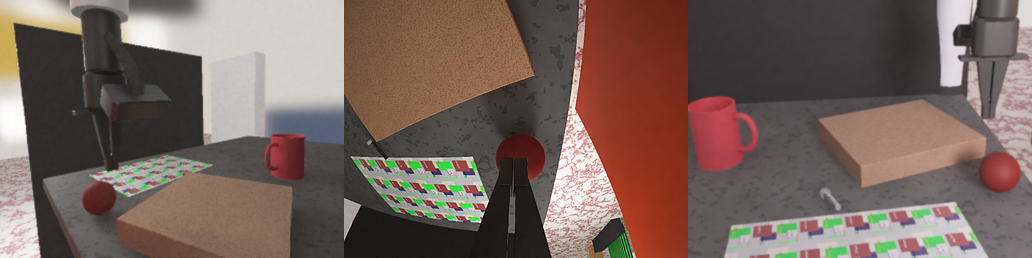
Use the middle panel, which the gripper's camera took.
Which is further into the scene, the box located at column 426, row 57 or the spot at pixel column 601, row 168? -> spot at pixel column 601, row 168
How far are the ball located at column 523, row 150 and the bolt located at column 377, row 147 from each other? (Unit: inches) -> 9.5
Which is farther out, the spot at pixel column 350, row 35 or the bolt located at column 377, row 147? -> bolt located at column 377, row 147
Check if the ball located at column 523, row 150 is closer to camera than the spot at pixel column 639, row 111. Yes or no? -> yes
